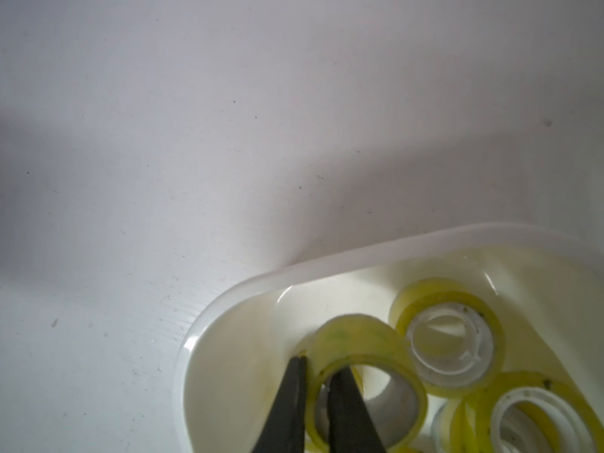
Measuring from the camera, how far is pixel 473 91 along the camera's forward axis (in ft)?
0.412

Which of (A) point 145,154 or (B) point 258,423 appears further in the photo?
(A) point 145,154

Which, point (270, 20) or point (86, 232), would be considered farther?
point (86, 232)

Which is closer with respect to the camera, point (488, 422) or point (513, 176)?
point (488, 422)

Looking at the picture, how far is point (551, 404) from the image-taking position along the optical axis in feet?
0.329

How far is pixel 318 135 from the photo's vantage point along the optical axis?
0.468 feet

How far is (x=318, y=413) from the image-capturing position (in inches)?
3.15

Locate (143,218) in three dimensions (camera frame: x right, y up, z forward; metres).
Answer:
(-0.102, 0.005, 0.170)

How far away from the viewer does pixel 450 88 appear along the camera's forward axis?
12.7 cm

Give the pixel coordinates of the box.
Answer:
[385,248]

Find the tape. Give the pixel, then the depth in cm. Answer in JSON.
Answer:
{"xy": [359, 341], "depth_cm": 8.3}

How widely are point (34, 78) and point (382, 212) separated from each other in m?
0.238

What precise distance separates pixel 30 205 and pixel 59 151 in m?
0.043

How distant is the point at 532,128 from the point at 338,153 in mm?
98

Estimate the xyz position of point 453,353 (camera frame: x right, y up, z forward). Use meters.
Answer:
(0.070, -0.055, 0.114)

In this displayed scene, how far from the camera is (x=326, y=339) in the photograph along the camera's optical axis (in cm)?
8.9

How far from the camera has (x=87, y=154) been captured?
0.173 meters

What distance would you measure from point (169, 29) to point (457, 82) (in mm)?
166

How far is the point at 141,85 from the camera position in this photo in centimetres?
16.0
